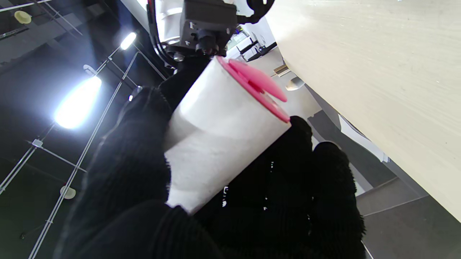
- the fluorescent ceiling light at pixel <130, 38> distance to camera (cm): 504.2
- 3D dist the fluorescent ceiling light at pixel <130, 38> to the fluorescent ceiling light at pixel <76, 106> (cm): 301.6
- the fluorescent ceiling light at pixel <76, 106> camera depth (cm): 285.9
